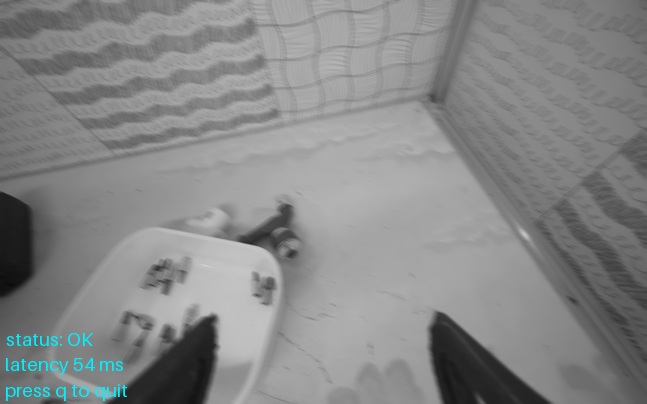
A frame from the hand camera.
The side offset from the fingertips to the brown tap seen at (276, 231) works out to 69 mm to the left.
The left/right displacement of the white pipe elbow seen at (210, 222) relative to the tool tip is 175 mm to the left.
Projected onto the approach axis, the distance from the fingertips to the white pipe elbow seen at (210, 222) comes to 237 mm.
